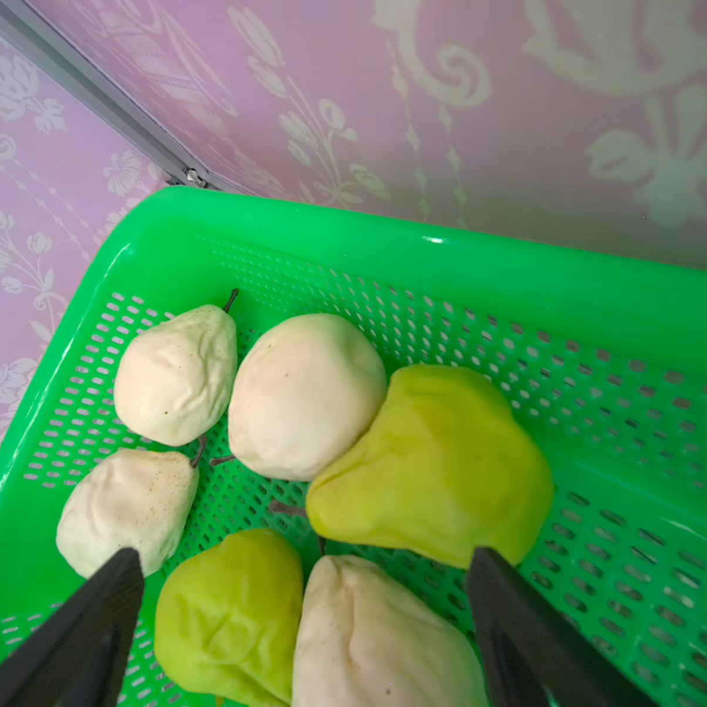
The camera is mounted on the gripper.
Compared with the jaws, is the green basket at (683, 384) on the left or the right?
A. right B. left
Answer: A
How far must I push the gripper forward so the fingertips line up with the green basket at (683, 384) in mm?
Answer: 20 millimetres.
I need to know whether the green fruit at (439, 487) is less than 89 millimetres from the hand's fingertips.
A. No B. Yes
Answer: B
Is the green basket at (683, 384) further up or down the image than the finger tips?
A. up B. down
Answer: A
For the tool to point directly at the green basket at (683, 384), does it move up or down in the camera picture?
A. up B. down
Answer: A
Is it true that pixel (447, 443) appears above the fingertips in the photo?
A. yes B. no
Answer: A
